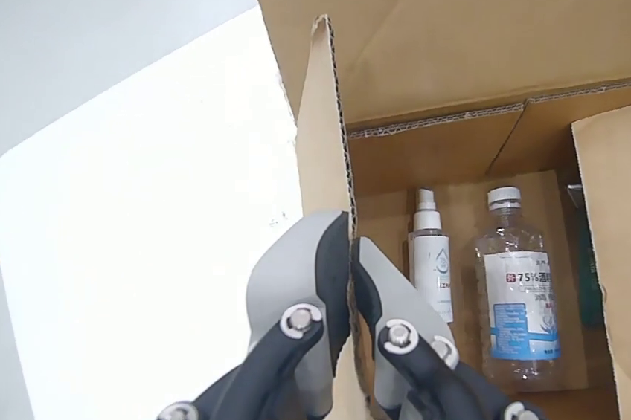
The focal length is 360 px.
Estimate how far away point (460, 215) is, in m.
0.349
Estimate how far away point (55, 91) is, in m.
1.261
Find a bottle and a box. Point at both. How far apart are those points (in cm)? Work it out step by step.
Bottle: pixel (514, 281), depth ~ 28.7 cm
Box: pixel (577, 11), depth ~ 18.4 cm
Difference in the image plane ~ 15.7 cm
Depth difference = 28.7 - 18.4 = 10.3 cm
Distance = sqrt(difference in the image plane**2 + depth difference**2) = sqrt(15.7**2 + 10.3**2) = 18.8 cm
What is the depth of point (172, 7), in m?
1.219
